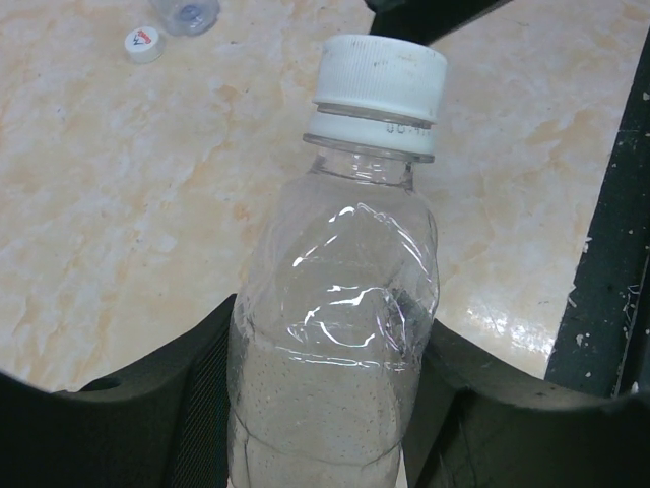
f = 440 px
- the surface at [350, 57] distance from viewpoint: 9.1 cm
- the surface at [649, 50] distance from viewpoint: 34.0 cm
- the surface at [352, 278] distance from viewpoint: 9.2 cm
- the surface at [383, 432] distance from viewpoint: 9.3 cm
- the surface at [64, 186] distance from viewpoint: 33.0 cm
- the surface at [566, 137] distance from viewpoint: 29.6 cm
